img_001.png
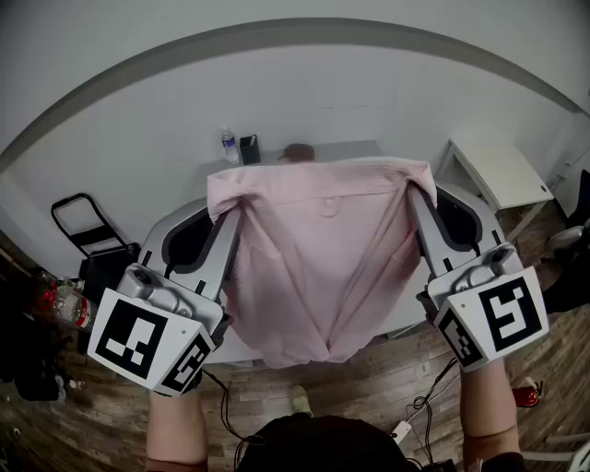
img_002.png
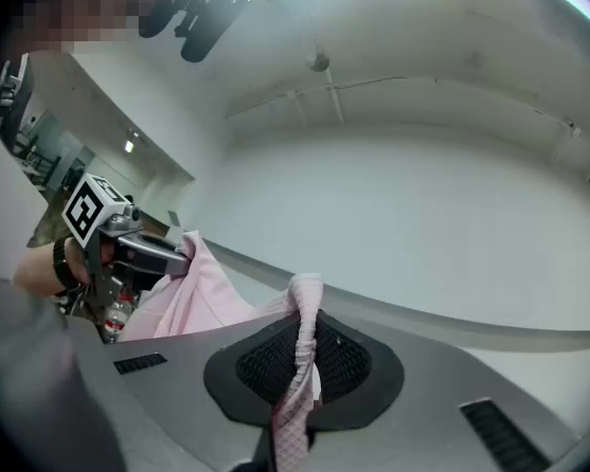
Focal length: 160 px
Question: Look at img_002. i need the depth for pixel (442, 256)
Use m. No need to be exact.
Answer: 0.6m

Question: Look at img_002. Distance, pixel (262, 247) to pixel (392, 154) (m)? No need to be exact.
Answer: 1.2m

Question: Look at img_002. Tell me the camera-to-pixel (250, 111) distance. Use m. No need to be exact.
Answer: 1.8m

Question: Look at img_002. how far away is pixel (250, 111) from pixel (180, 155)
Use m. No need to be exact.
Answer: 1.1m

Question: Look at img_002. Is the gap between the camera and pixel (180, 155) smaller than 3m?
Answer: yep

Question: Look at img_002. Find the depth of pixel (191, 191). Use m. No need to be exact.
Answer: 1.9m

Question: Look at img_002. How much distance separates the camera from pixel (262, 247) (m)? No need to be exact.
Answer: 1.1m

